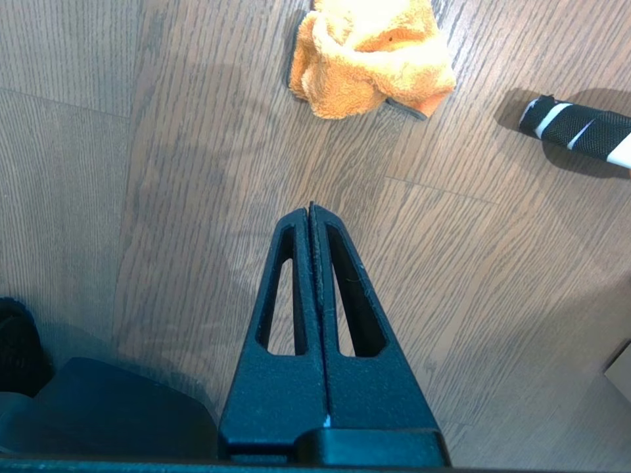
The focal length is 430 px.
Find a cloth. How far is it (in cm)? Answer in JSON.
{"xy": [371, 60], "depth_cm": 30.5}
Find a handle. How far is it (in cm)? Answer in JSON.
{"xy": [575, 127], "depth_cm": 31.5}
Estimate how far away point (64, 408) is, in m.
0.39
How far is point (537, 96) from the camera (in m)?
0.38
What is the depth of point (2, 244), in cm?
47.6
